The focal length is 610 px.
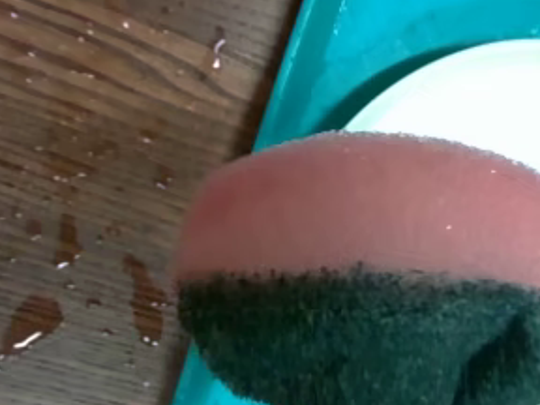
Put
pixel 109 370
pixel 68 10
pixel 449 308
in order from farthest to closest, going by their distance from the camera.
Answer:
pixel 109 370 > pixel 68 10 > pixel 449 308

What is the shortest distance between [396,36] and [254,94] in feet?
0.178

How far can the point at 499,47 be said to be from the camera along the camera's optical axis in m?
0.207

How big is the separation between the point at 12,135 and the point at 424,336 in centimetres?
18.3

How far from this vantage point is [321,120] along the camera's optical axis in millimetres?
215

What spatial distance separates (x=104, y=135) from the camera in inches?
8.40

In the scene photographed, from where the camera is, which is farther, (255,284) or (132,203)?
(132,203)

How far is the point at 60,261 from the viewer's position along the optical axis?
0.220 metres

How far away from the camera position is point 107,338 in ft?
0.741

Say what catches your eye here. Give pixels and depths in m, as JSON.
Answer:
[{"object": "pink foam sponge", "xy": [400, 300], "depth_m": 0.058}]

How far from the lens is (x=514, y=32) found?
0.215m

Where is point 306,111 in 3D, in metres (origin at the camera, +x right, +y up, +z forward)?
(0.013, 0.032, 0.214)

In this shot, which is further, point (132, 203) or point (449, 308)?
point (132, 203)

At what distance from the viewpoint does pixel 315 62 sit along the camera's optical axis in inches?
8.22

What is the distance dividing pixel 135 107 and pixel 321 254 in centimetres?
16.5

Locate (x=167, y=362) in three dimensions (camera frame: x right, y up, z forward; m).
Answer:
(-0.036, -0.058, 0.229)

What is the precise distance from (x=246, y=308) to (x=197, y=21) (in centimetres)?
16.5

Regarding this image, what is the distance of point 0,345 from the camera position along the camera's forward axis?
223 mm
